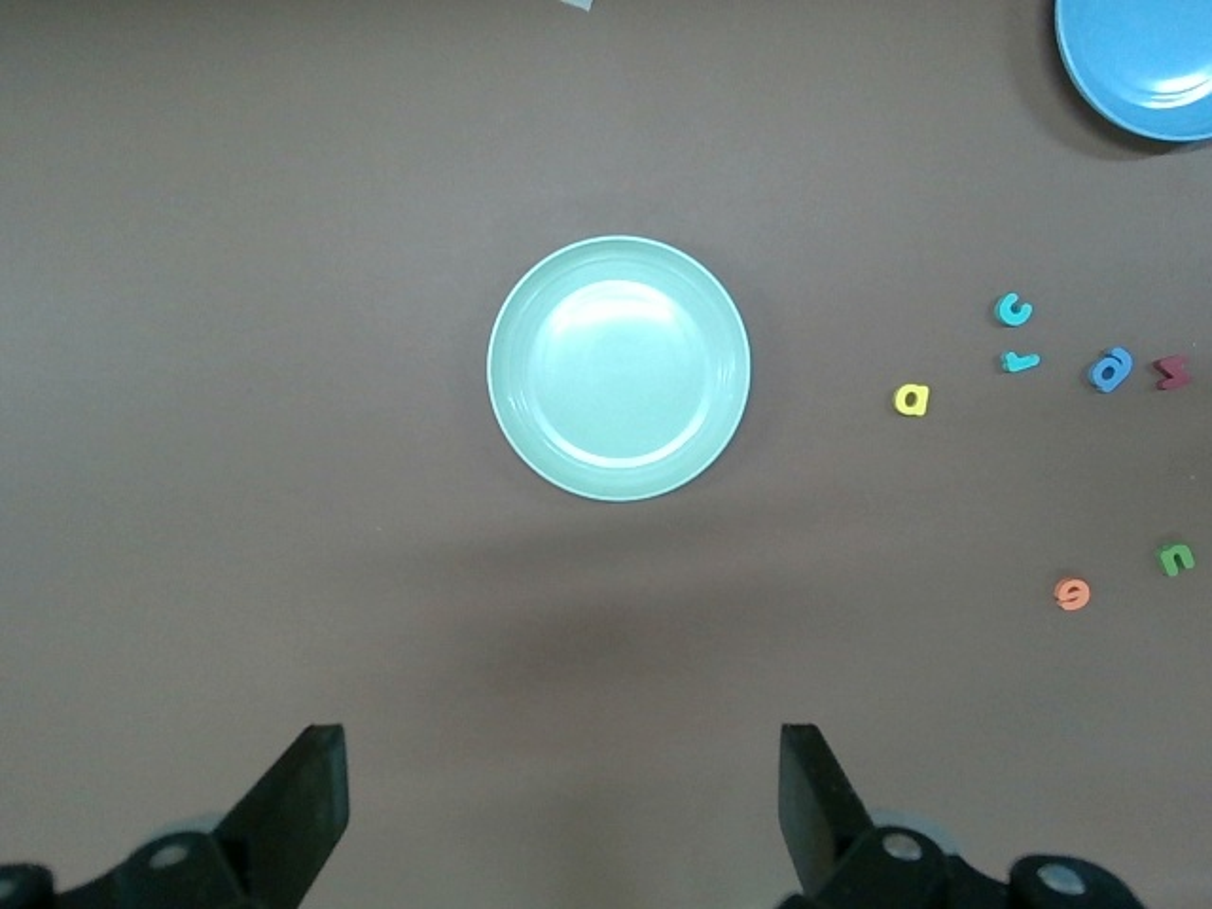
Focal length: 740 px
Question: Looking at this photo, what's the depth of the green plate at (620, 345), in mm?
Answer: 567 millimetres

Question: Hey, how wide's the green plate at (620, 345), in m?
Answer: 0.197 metres

